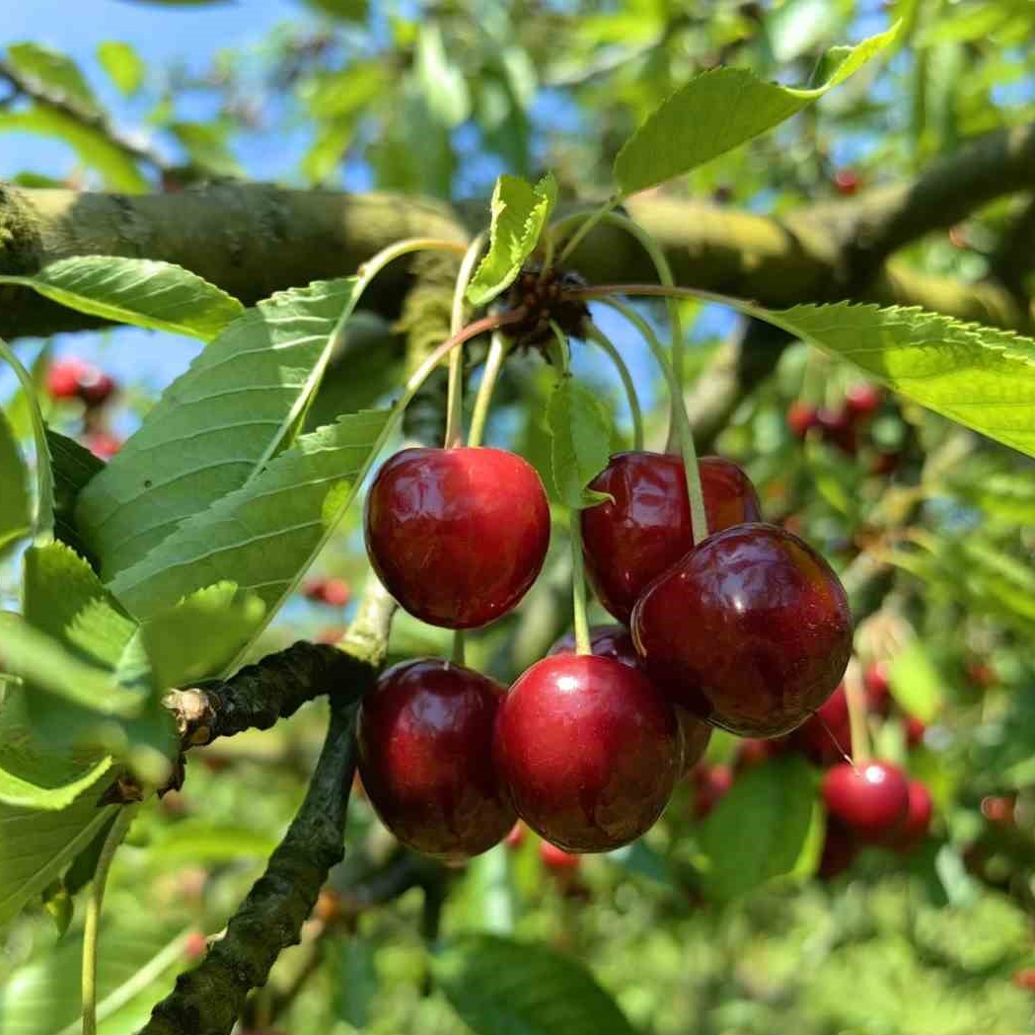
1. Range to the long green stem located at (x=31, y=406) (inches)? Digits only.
7.5
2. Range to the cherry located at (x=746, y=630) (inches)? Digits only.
7.4
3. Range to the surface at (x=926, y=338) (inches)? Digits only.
7.2
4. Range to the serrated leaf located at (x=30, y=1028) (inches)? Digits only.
11.6
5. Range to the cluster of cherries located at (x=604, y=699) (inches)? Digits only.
7.7
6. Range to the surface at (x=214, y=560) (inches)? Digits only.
7.4
